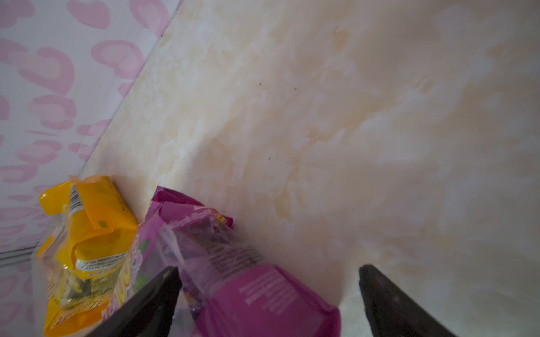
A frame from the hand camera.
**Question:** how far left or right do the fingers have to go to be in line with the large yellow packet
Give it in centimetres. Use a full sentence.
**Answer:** The side-to-side move that centers the gripper on the large yellow packet is 19.2 centimeters to the left.

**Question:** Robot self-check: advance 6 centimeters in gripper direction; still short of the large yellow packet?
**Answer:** yep

